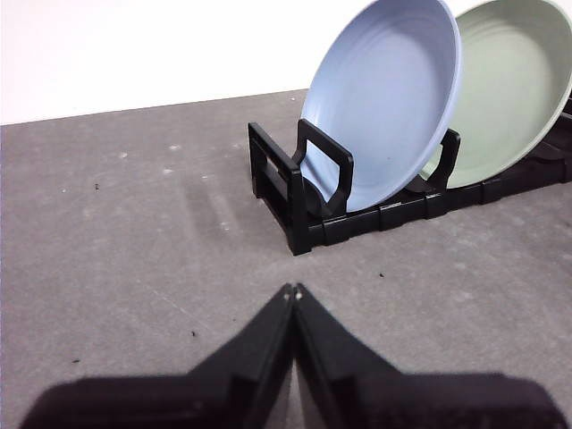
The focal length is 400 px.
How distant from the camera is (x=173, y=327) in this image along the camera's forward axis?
27.5cm

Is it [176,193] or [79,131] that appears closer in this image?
[176,193]

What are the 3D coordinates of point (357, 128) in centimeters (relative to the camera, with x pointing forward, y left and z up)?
(39.1, -6.2, 8.4)

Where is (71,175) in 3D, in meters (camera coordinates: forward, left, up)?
(0.471, 0.255, 0.046)

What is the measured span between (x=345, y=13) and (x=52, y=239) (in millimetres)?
613

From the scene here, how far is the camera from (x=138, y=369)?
248 mm

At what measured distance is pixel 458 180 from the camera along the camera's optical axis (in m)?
0.381

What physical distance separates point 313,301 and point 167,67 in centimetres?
65.9

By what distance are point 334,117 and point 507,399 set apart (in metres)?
0.388

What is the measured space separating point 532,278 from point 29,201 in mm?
472

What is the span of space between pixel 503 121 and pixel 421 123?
111 millimetres

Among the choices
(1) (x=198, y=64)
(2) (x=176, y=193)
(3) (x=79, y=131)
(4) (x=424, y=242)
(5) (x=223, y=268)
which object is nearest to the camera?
(5) (x=223, y=268)

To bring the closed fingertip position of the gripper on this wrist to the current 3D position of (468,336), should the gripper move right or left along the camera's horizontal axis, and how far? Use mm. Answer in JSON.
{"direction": "right", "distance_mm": 114}

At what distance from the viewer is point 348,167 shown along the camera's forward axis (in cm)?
32.9

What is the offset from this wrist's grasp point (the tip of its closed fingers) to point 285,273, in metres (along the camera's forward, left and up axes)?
(0.188, 0.006, -0.019)

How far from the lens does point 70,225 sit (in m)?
0.381

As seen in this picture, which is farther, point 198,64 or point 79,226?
point 198,64

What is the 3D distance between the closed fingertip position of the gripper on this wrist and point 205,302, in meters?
0.177

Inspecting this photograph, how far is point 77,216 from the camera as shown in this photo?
395 mm

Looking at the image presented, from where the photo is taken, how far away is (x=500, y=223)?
37.1cm

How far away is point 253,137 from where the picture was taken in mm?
391

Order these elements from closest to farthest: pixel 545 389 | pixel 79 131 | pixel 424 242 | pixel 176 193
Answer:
pixel 545 389
pixel 424 242
pixel 176 193
pixel 79 131

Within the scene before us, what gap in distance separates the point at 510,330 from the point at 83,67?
66.9 cm

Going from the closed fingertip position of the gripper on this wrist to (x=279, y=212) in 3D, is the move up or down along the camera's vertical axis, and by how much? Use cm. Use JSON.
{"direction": "up", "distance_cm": 3.0}

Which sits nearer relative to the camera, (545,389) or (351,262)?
(545,389)

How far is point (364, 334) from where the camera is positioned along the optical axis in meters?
0.267

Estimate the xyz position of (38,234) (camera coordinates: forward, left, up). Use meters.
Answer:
(0.370, 0.230, -0.018)
